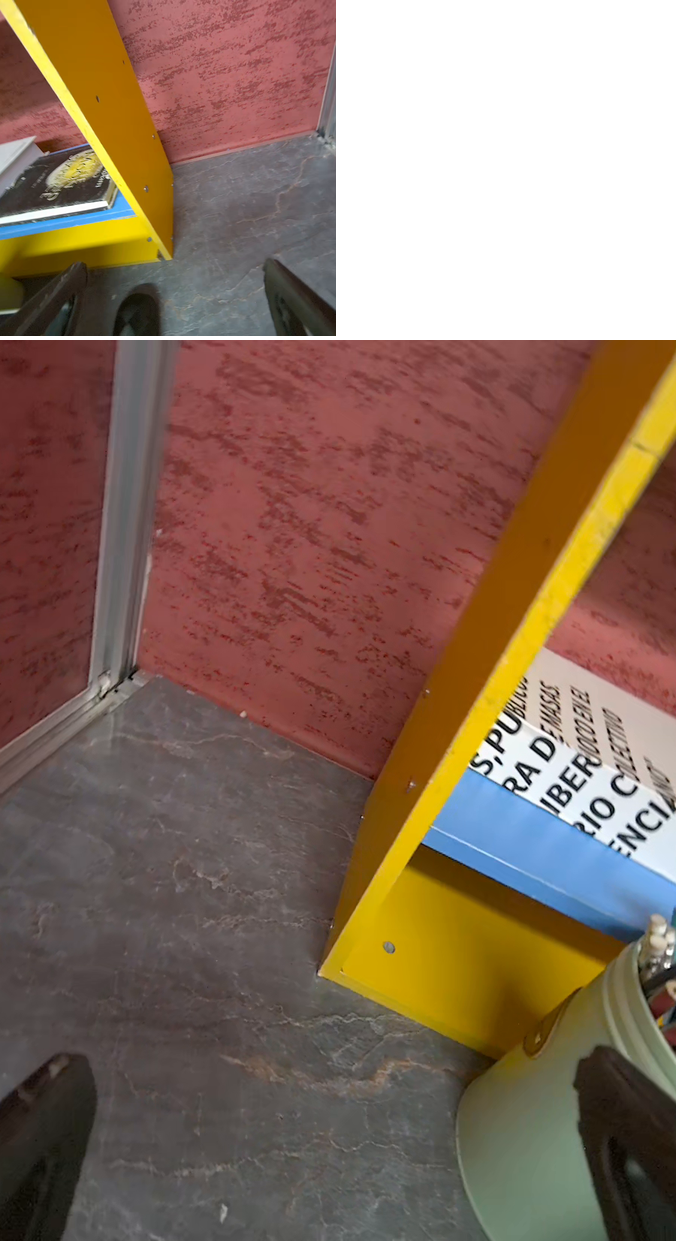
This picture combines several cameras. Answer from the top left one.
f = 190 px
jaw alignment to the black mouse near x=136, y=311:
5 centimeters left, then 20 centimeters down
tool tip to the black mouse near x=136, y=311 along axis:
8 centimeters
